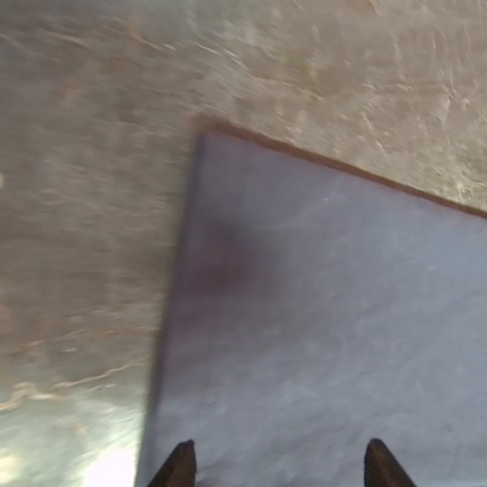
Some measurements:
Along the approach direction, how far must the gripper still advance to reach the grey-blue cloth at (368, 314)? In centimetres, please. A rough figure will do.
roughly 8 centimetres
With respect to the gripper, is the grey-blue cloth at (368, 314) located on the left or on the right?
right
